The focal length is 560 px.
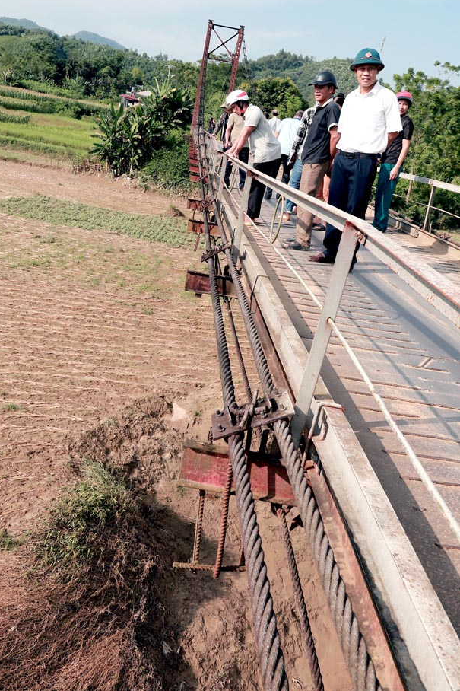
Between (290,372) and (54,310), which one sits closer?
(290,372)

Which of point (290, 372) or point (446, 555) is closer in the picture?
point (446, 555)

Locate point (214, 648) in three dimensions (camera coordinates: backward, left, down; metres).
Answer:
(-3.85, 0.11, 2.04)

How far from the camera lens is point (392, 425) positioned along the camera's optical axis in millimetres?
1737

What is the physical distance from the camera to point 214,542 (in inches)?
185

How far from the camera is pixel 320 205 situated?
2.62 meters

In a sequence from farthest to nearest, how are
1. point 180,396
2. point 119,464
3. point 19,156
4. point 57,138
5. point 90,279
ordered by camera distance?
point 57,138, point 19,156, point 90,279, point 180,396, point 119,464

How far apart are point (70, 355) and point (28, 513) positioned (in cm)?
276

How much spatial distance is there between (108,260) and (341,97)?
19.7 ft

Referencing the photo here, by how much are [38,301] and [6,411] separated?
307 cm

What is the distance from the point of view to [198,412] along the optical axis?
19.5 ft

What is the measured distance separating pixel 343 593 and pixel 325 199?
16.4ft

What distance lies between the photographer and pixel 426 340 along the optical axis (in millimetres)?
4066

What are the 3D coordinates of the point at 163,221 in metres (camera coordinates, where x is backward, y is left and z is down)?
(-15.40, 1.86, -3.49)

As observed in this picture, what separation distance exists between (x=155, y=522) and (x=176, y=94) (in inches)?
779

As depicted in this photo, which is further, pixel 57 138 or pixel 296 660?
pixel 57 138

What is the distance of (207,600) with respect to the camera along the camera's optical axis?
13.6 feet

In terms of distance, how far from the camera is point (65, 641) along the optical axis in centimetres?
335

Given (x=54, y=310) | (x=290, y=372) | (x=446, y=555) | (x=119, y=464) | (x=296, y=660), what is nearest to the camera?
(x=446, y=555)

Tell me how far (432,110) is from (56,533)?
19.7m

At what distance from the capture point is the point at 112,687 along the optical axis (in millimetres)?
3258

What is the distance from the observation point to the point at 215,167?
9254 mm

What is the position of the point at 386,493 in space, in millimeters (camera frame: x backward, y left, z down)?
(-2218, -605, 571)
